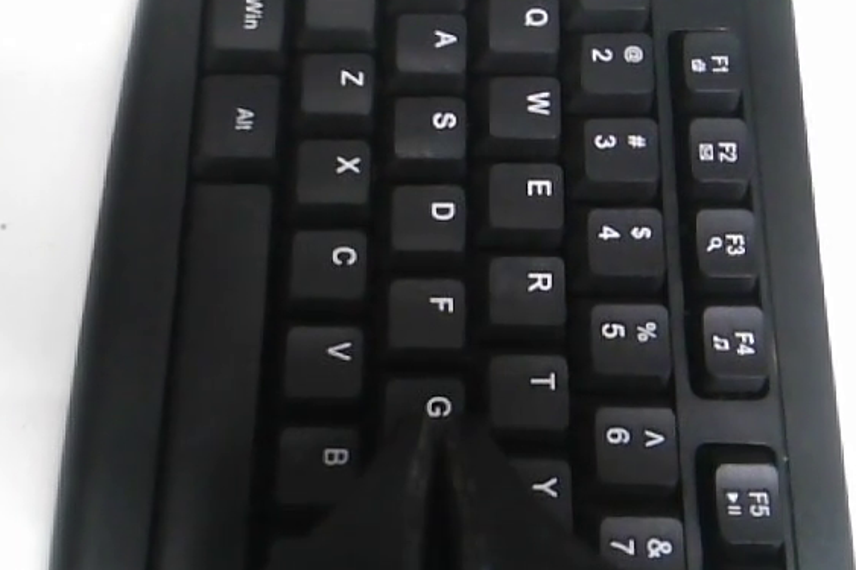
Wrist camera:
[request] how far to strafe and how far to raise or lower to aim at the keyboard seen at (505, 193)
Report lengths in m. Round it. Answer in a sentence.
[reply] That's 0.01 meters to the right and 0.04 meters up.
[request] Quick check: fingertips to the keyboard, along the approach axis, how far (m)? Round it. Answer in a sentence.
[reply] It's 0.04 meters.
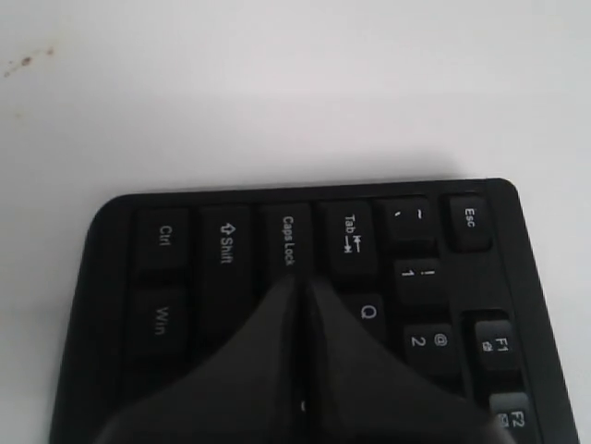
[request] how far to strafe and how far to raise or lower to aim at the keyboard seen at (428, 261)
Report lengths in m. Round it. Answer in a sentence.
[reply] That's 0.04 meters to the right and 0.01 meters up.
[request] Quick check: fingertips to the keyboard, along the approach axis, how far (m)? Round it. Answer in a sentence.
[reply] It's 0.02 meters.
